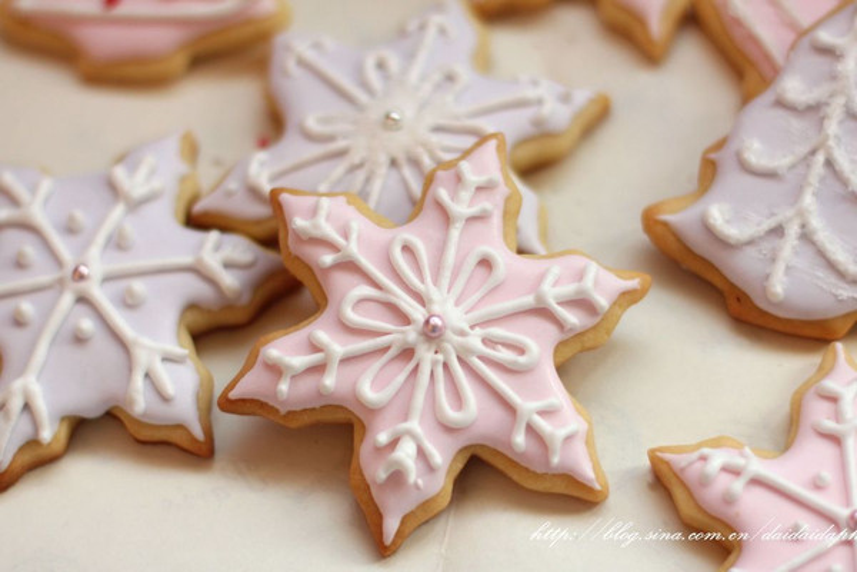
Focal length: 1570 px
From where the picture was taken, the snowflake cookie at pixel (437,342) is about 28.8 cm away.
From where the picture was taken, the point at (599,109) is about 33.5 cm away.
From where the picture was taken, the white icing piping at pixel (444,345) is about 28.7 cm away.
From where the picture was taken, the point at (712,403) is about 29.6 cm away.
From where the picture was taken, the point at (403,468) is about 27.7 cm away.
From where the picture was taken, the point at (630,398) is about 29.8 cm away.
